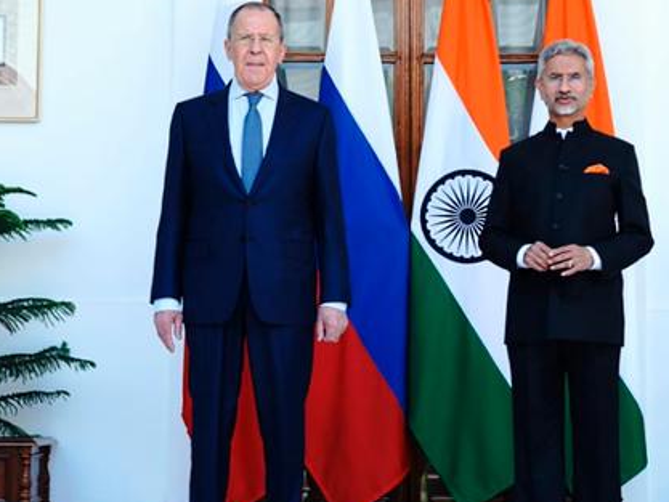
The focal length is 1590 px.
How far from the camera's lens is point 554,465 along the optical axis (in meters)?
4.35

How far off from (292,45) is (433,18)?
517mm

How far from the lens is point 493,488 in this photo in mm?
5114

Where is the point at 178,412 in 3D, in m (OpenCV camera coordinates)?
(-0.53, 0.55, 5.46)

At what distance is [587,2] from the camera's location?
524cm

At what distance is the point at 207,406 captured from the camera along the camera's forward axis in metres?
4.41

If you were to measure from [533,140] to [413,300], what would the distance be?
0.92 metres

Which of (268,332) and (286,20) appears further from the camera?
(286,20)

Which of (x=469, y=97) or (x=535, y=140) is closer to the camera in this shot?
(x=535, y=140)

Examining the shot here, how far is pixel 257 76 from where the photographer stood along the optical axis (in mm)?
4454

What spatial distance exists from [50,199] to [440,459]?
1635 mm

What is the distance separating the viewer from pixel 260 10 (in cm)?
446

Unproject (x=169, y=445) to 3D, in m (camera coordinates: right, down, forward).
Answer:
(-0.56, 0.66, 5.47)

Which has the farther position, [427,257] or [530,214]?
[427,257]

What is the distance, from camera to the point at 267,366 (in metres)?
4.42

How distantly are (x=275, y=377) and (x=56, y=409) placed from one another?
1.38 meters

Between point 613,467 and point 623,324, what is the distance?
1.29 feet

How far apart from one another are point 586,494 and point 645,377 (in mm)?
1167

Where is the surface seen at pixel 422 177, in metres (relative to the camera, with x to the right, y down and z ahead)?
(0.29, -0.24, 5.23)

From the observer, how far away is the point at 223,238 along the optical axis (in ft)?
14.5

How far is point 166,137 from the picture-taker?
555cm
